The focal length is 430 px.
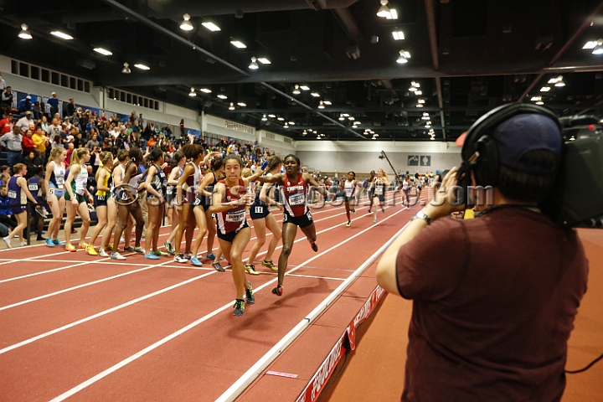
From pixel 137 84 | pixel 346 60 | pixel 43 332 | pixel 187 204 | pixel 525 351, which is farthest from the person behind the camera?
pixel 137 84

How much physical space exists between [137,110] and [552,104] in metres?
24.9

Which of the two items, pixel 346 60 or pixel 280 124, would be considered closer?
pixel 346 60

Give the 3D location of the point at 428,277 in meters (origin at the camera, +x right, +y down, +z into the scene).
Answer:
(0.35, 0.21, 1.20)

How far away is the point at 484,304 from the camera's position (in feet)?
3.94

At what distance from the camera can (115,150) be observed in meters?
17.2

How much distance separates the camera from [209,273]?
25.6 feet

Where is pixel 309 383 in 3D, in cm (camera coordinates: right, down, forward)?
(5, 123, 293)

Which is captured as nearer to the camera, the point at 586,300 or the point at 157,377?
the point at 157,377

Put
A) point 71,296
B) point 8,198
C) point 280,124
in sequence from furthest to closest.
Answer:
point 280,124, point 8,198, point 71,296

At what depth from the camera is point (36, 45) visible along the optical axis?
62.6 feet

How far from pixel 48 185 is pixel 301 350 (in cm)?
766

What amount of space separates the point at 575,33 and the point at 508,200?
514 inches

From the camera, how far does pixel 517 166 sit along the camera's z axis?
1223 millimetres

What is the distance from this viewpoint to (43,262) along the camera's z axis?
8.34 meters

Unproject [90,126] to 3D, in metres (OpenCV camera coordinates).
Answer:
(-8.59, -3.02, 17.69)

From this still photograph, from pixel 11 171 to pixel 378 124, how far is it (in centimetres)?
2945

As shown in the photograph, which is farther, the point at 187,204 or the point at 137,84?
the point at 137,84

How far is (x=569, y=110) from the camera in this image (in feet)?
93.9

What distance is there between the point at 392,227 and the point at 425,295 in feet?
49.7

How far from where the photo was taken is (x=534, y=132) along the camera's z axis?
3.96ft

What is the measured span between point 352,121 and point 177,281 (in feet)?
114

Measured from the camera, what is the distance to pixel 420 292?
1.23 metres
